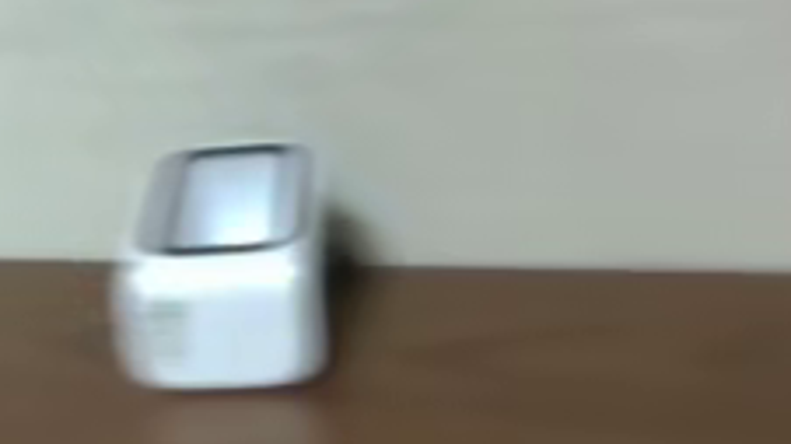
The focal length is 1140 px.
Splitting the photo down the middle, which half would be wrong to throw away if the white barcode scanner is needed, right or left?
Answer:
left
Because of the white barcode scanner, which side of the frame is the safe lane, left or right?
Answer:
right
